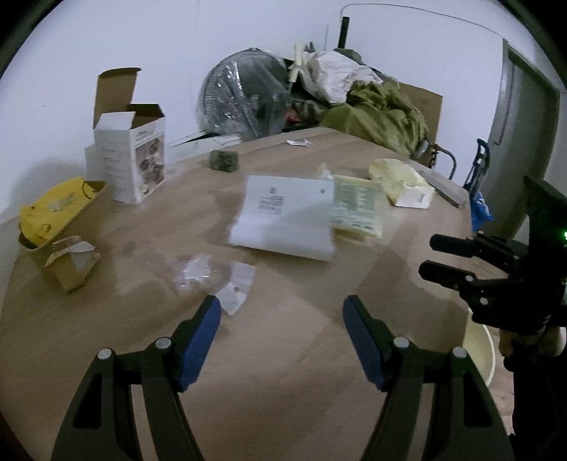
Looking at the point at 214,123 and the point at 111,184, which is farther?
the point at 214,123

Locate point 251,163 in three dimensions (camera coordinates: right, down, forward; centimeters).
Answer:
(-6.0, -16.4, 43.5)

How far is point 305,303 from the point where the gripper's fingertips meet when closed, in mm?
75

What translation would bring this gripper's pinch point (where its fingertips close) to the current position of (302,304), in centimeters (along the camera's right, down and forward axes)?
(2.1, 2.4, 6.7)

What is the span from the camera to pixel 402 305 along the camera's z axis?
200 mm

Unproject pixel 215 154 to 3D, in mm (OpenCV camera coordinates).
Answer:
(-125, -170, 390)

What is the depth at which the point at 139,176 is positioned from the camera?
0.894 feet

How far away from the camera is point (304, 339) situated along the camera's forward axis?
17.0 cm

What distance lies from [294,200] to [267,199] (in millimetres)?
33

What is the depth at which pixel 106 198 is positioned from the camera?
0.237m

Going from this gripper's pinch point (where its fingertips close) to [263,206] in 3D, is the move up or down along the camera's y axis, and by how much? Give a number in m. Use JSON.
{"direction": "up", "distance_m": 0.076}

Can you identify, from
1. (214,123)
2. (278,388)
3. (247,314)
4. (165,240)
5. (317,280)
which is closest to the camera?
(278,388)

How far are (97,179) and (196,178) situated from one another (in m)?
0.192

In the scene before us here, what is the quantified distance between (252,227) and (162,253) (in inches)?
4.33

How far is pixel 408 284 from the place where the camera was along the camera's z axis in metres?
0.222

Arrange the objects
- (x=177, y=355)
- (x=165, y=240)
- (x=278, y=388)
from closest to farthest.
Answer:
(x=177, y=355), (x=278, y=388), (x=165, y=240)

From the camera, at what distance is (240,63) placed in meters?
0.567

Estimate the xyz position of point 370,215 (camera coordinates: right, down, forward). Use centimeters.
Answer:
(12.2, -3.5, 27.4)

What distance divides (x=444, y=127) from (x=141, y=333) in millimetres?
2222

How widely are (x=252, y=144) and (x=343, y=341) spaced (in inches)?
20.57

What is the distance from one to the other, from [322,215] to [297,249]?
0.058 m

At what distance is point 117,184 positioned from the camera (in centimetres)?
26.6

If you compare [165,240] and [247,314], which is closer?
[247,314]

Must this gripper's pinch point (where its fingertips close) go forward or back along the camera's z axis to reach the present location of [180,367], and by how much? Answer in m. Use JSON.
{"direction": "back", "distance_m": 0.068}

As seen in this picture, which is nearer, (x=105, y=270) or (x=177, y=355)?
(x=177, y=355)

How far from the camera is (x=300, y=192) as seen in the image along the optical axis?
0.260 metres

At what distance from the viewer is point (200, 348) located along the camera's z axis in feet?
0.263
